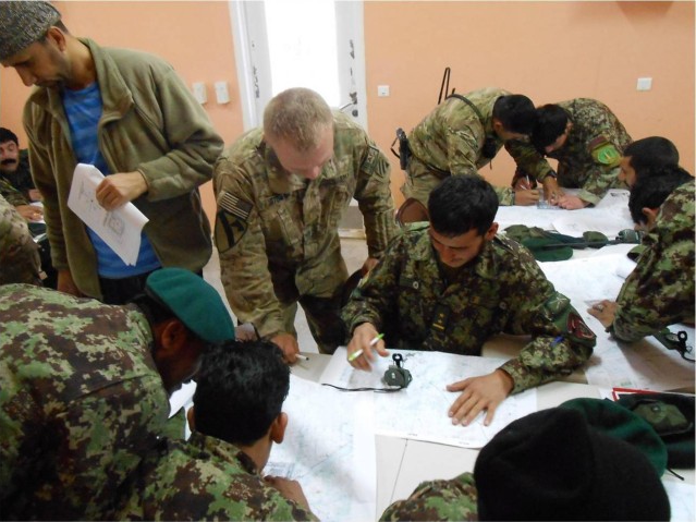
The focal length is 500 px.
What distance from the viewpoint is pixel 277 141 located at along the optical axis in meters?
1.26

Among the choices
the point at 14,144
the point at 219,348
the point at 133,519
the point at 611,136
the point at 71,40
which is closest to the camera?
the point at 133,519

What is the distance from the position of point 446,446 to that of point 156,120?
1177 mm

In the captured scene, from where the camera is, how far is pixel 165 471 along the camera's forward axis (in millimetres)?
808

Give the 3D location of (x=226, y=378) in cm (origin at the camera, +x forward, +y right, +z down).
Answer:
(90, -22, 21)

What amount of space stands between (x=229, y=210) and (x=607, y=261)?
1405 mm

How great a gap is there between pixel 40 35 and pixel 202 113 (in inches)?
17.6

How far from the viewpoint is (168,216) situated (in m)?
1.56

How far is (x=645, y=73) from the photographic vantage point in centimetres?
330

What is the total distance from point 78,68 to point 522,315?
4.55 ft

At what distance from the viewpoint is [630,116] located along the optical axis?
3424 millimetres

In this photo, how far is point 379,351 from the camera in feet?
4.43

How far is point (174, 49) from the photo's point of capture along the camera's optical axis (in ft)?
11.8

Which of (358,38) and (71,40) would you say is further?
(358,38)

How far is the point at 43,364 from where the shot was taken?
72cm

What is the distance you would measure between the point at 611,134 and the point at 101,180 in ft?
8.20

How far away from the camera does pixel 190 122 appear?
148cm

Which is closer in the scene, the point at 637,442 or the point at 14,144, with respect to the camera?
the point at 637,442

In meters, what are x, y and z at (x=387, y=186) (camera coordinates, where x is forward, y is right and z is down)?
(1.70, 0.13, -0.25)

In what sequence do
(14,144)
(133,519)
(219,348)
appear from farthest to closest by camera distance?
(14,144)
(219,348)
(133,519)

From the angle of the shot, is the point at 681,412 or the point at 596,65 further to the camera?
the point at 596,65

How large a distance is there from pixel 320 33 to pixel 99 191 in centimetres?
268

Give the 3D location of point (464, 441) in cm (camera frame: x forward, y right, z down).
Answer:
(110, 25, 40)
